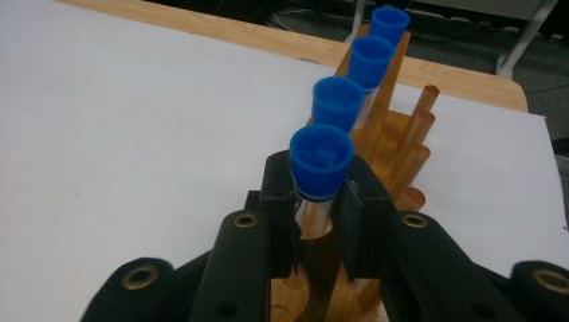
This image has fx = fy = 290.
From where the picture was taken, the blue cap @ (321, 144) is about 80mm away.
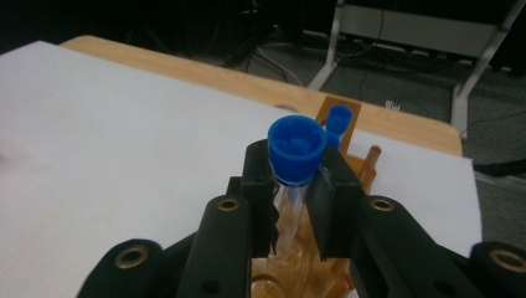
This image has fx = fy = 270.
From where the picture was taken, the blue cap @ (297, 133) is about 89mm away.
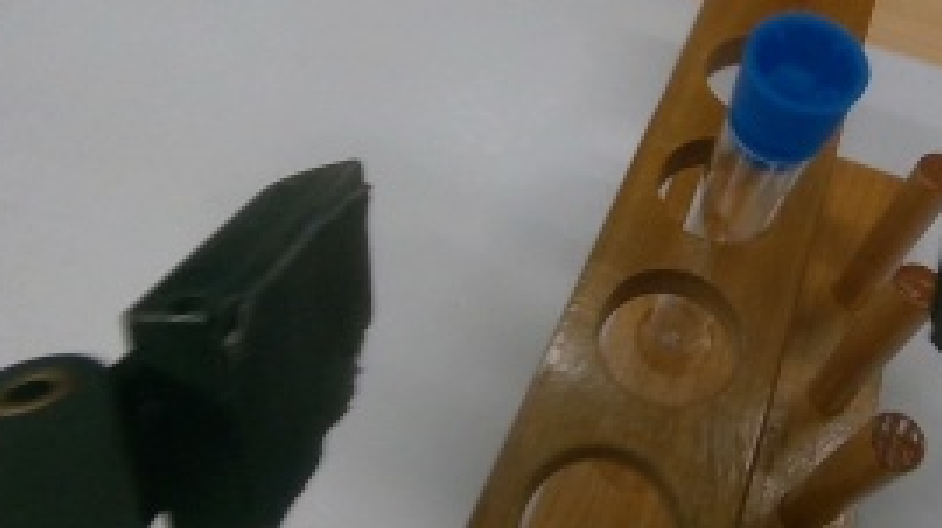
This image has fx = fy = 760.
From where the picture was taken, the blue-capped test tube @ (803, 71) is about 101mm away.
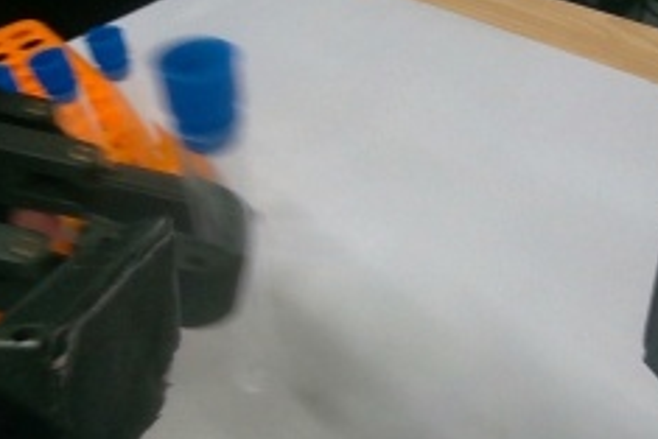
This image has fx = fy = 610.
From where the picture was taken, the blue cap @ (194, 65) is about 120mm away.
